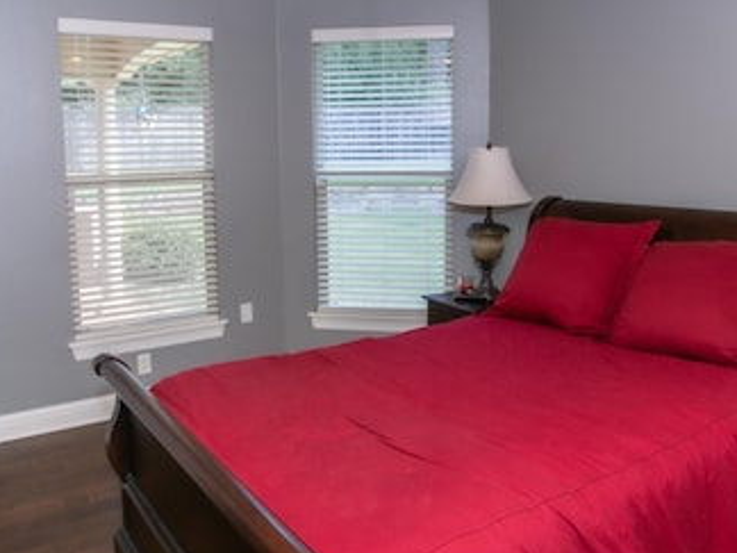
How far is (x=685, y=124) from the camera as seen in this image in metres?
3.33

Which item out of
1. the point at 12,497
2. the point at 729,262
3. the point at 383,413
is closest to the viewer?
the point at 383,413

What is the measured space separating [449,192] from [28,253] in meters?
2.33

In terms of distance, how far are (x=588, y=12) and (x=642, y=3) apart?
31cm

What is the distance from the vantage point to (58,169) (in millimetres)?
3955

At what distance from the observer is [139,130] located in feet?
13.7

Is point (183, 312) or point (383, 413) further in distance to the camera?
point (183, 312)

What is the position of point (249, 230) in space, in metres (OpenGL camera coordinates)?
(-0.72, 0.28, -4.56)

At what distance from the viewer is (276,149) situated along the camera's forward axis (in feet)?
15.1

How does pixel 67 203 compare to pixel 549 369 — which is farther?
pixel 67 203

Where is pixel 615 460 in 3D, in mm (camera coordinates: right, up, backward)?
(626, -466, -1906)

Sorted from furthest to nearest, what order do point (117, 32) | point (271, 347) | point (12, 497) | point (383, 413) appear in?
point (271, 347) > point (117, 32) > point (12, 497) > point (383, 413)

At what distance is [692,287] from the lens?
276 cm

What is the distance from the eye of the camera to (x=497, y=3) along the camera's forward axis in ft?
13.7

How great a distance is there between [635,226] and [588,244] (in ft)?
0.70

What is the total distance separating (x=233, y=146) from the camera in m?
4.44

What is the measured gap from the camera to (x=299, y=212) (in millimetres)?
4635

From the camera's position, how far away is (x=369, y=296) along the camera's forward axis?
4625mm

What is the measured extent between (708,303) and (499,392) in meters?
0.89

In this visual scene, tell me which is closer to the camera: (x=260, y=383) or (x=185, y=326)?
(x=260, y=383)

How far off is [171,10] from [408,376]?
269cm

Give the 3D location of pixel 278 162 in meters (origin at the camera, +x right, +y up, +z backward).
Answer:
(-0.55, 0.70, -4.62)

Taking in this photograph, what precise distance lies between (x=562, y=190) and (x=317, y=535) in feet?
9.20
